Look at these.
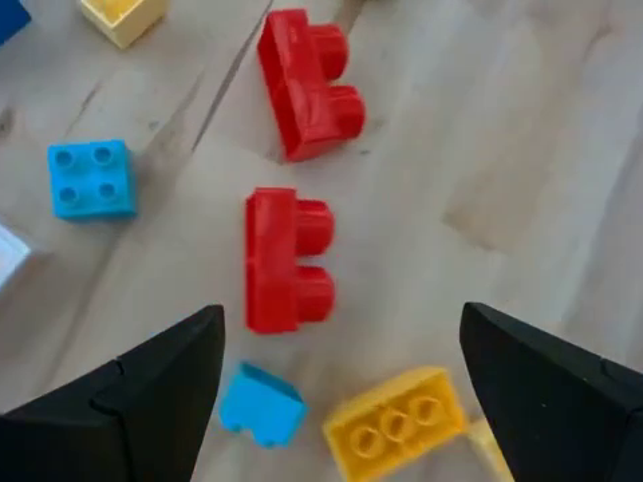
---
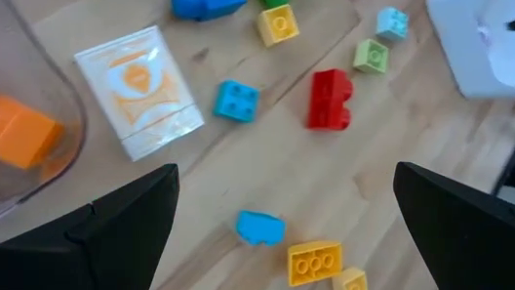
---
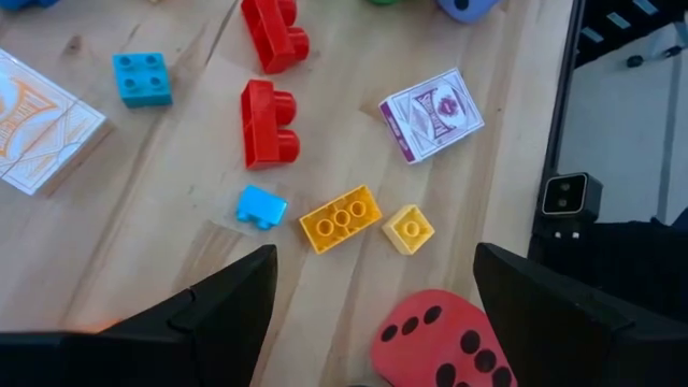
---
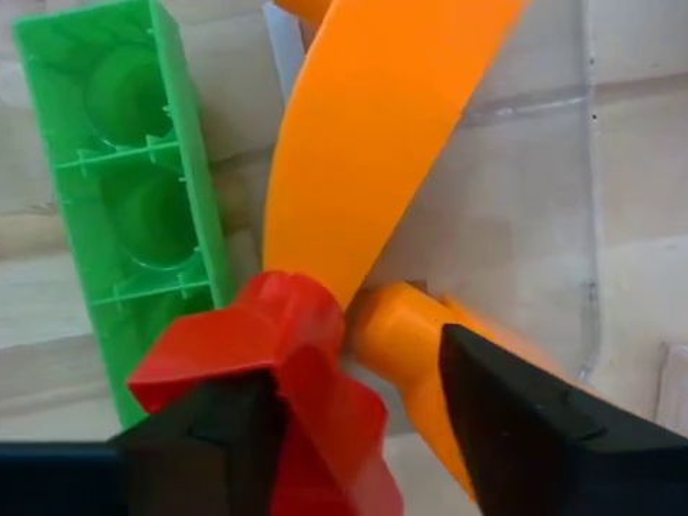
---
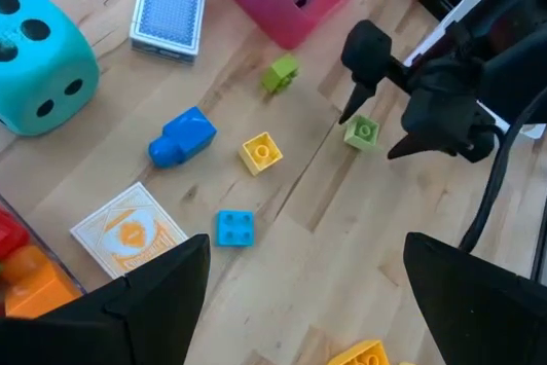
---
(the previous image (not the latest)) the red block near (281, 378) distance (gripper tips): 35 mm.
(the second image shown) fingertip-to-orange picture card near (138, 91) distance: 180 mm.
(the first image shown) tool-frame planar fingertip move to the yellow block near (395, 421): 32 mm to the right; 94 mm down.
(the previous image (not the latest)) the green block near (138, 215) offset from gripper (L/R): 58 mm to the left.
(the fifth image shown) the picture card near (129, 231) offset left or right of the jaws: 135 mm to the left.
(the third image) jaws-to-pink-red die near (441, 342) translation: 55 mm to the right; 120 mm down; 94 mm forward.
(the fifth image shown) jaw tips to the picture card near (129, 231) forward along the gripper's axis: 149 mm.
